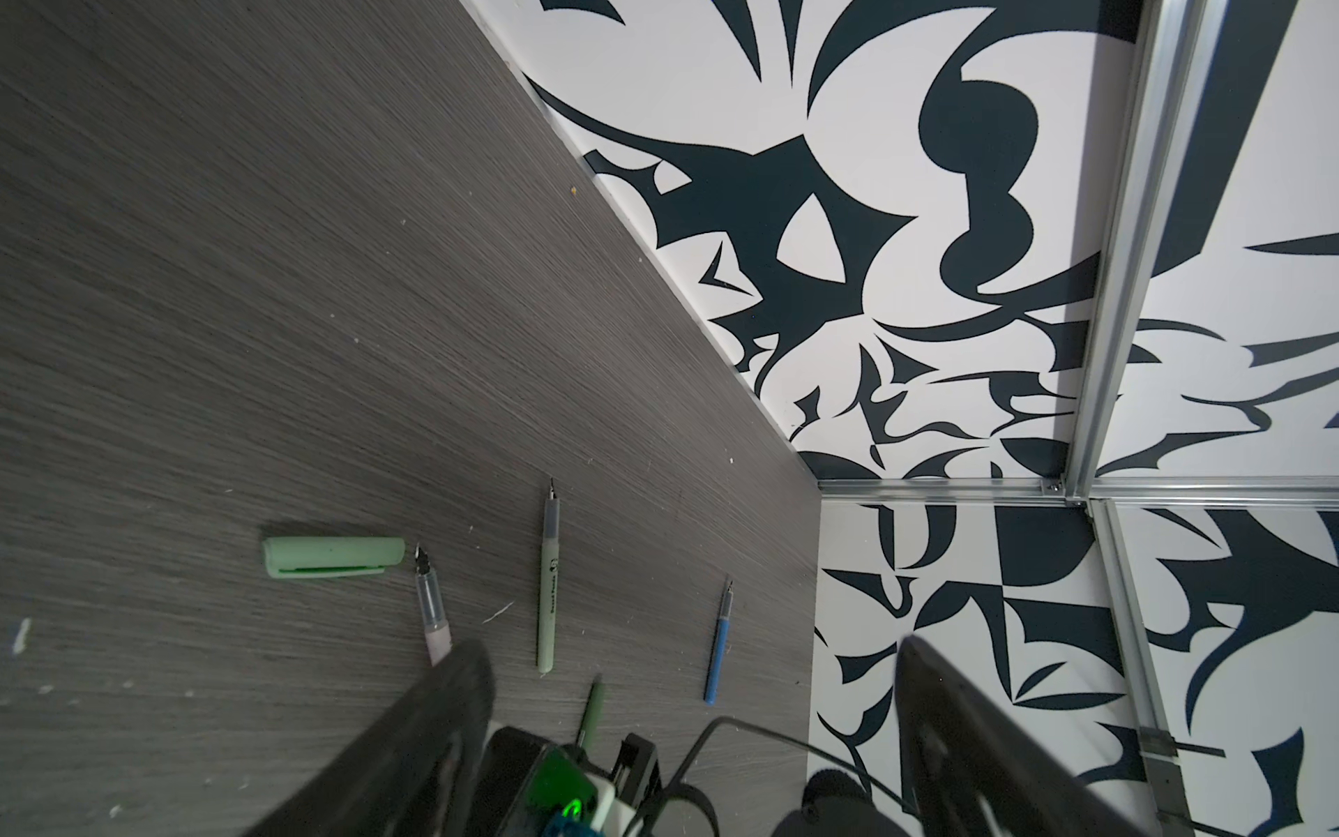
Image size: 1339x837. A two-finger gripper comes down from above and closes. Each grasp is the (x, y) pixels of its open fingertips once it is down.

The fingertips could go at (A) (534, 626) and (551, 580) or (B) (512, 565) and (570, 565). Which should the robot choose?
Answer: B

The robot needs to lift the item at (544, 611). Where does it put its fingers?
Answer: [[520, 582], [562, 581]]

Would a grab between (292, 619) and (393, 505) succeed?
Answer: No

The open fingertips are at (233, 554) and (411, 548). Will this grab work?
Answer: Yes

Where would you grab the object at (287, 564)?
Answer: [[323, 603], [342, 513]]

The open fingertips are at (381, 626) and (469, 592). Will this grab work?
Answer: Yes

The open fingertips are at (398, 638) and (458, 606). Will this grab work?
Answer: Yes

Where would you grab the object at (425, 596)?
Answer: [[371, 624], [471, 568]]

